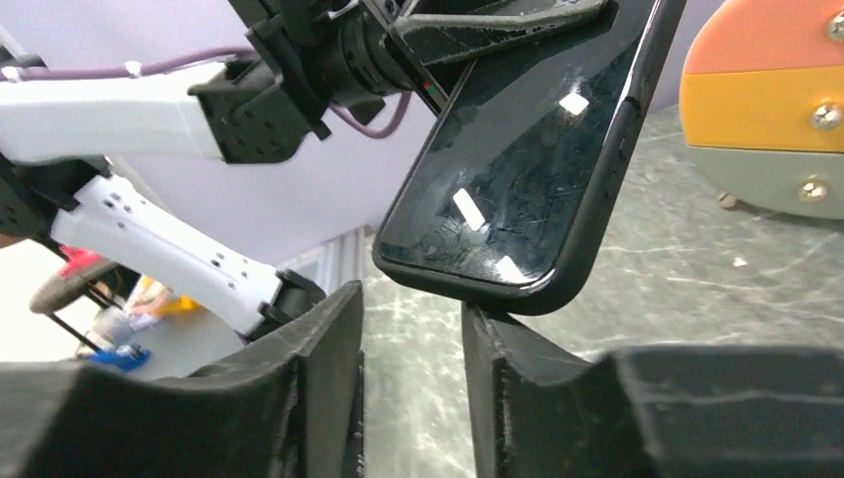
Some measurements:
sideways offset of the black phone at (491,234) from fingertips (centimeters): right 2.2
